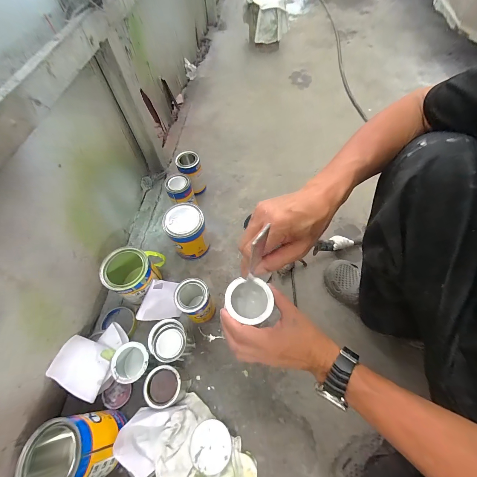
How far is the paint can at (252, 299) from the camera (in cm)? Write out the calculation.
Endpoints: (224, 301), (274, 301)
Real size ~ 8.5 cm
Size in the image = 274 - 224 = 50 px
Focal length ~ 230 px
Distance = focal length * real size / size in the image = 230 * 8.5 / 50 = 39.1 cm
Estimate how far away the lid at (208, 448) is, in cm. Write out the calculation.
Endpoints: (210, 418), (210, 476)
Real size ~ 11.1 cm
Size in the image = 476 - 418 = 58 px
Distance = focal length * real size / size in the image = 230 * 11.1 / 58 = 44.0 cm
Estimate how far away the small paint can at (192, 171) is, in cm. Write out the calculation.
Endpoints: (183, 151), (198, 195)
Real size ~ 14.8 cm
Size in the image = sqrt((198 - 183)**2 + (195 - 151)**2) = 46 px
Distance = focal length * real size / size in the image = 230 * 14.8 / 46 = 74.0 cm
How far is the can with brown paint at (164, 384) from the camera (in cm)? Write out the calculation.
Endpoints: (178, 371), (147, 405)
Real size ~ 9.9 cm
Size in the image = sqrt((178 - 147)**2 + (405 - 371)**2) = 46 px
Distance = focal length * real size / size in the image = 230 * 9.9 / 46 = 49.5 cm
